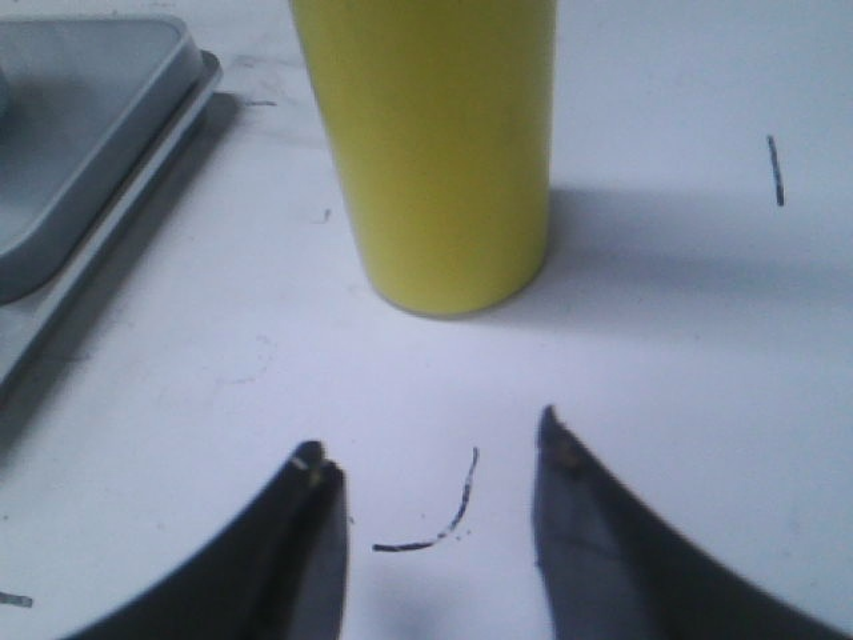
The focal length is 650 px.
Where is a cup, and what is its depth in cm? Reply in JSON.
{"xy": [433, 87], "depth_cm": 14.7}
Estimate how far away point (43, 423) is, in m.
0.19
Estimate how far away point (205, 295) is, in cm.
22.0
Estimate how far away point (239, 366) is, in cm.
19.9
